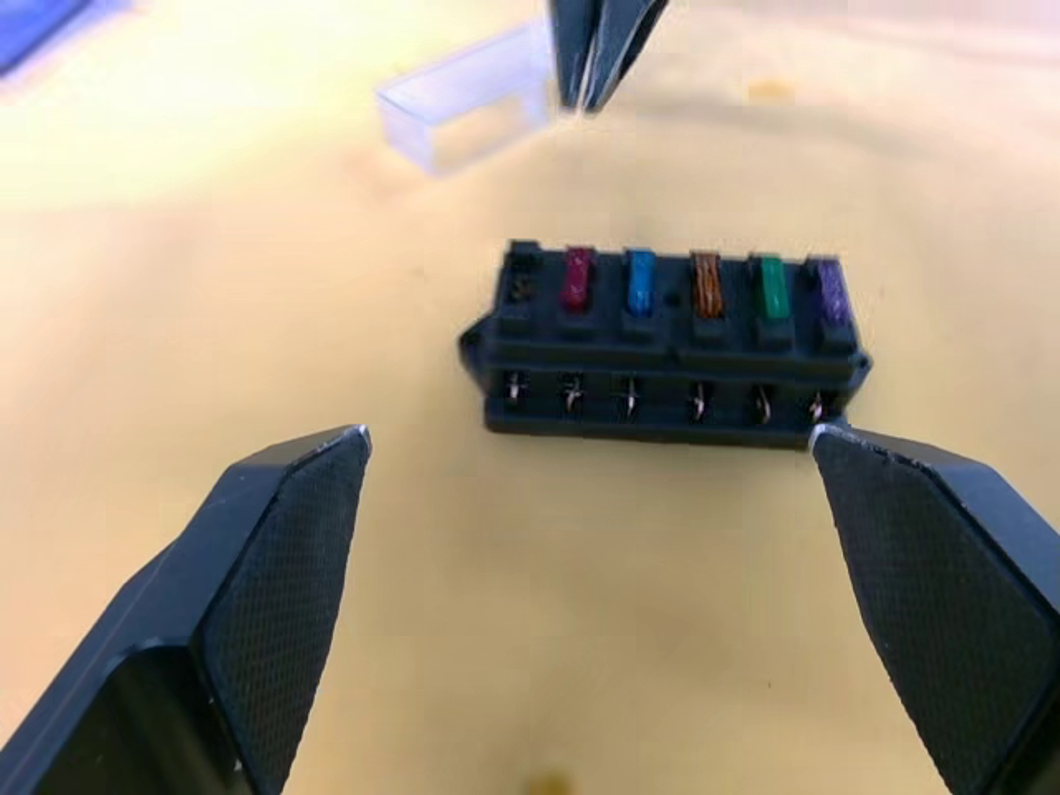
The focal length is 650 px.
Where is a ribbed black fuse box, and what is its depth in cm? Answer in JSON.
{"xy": [635, 343], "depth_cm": 15.7}
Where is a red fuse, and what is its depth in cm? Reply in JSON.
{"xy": [580, 257], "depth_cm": 16.9}
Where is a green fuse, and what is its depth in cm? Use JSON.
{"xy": [774, 307], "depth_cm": 15.5}
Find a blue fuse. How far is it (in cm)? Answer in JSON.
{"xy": [641, 260], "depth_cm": 16.6}
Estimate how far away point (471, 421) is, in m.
0.180
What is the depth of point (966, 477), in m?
0.072
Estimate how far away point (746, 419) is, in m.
0.166
